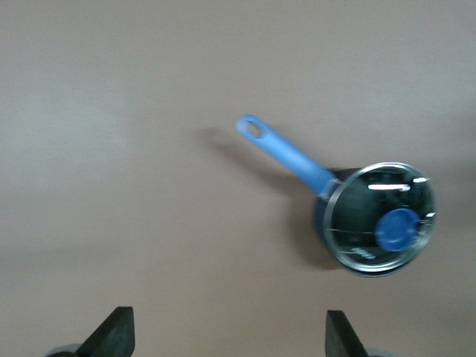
Determine whether the lid is wider than 10 inches. Reply YES or NO. NO
